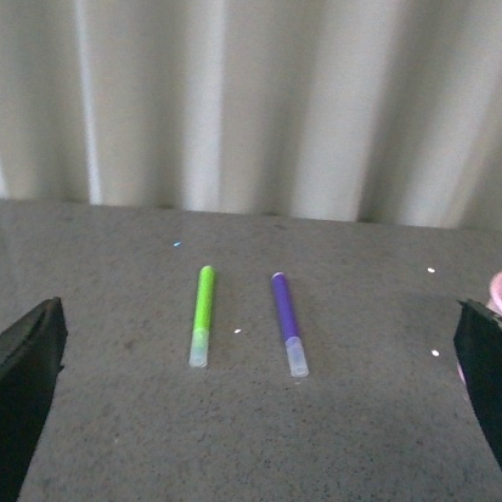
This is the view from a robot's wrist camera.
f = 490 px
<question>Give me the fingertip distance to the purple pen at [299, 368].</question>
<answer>~365 millimeters</answer>
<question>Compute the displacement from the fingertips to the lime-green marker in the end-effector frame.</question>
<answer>left by 19 millimeters, then down by 259 millimeters, then forward by 249 millimeters</answer>
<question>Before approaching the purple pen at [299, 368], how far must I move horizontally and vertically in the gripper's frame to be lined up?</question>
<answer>right by 72 millimeters, then down by 270 millimeters</answer>
